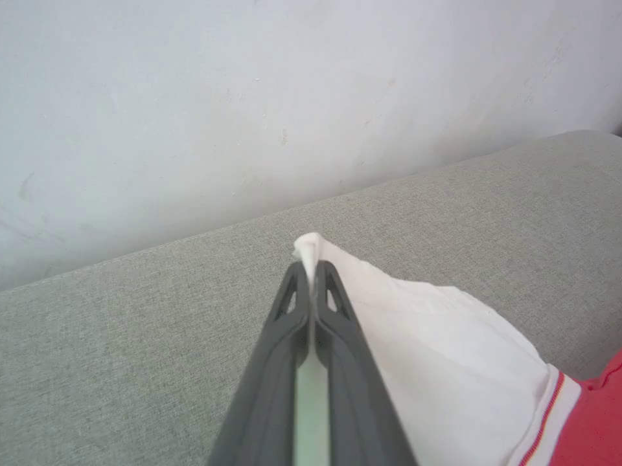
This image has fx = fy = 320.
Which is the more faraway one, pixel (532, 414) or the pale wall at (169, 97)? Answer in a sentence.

Of pixel (532, 414) and the pale wall at (169, 97), the more remote from the camera is the pale wall at (169, 97).

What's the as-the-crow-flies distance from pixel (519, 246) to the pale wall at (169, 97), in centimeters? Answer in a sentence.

Between pixel (519, 246) and the pale wall at (169, 97), the distance is 31 cm.

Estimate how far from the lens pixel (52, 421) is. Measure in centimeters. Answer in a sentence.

In camera coordinates, pixel (52, 421) has a depth of 17 cm.

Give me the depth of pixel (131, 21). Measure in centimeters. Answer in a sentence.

The estimated depth of pixel (131, 21) from the camera is 20 cm.

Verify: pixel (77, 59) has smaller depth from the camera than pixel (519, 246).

Yep

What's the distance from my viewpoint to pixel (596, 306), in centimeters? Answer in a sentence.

In this image, the depth of pixel (596, 306) is roughly 23 cm.

